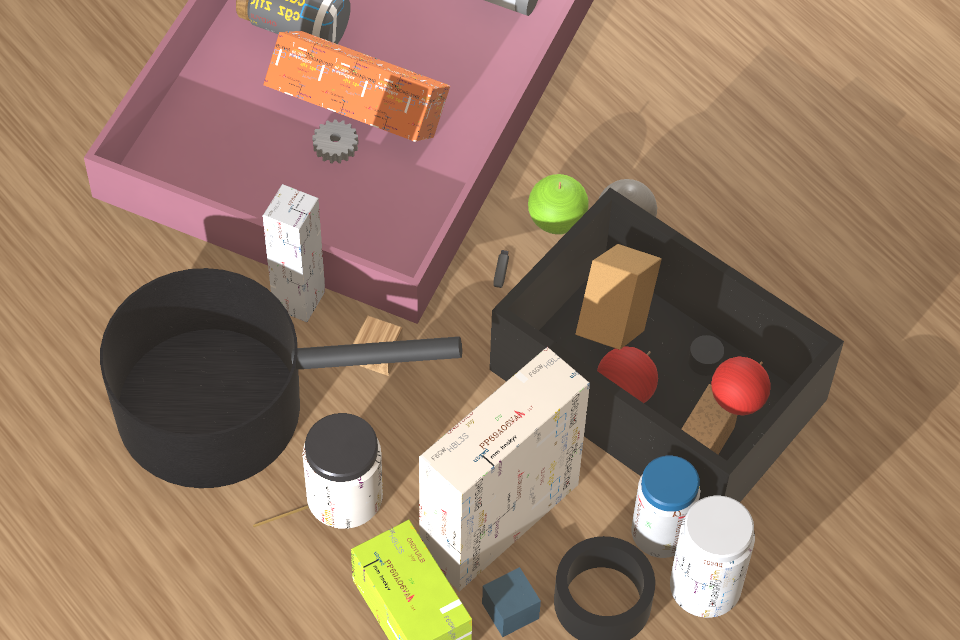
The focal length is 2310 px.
Ranking the cube @ column 511, row 602 and point column 614, row 67 by distance from the camera, which comes out farther?
Point column 614, row 67.
At what distance from the camera does the gear @ column 335, row 148 appear?
2.59 m.
what is distance between the cube @ column 511, row 602 and point column 227, row 358
0.43 m.
what is distance of the box @ column 618, row 296 to the camera
2.39 m.
Checking: how far is point column 86, row 537 from my camera right now?
2.35 m.
I want to know how far point column 593, row 270 is from the camera.
2.40 m.
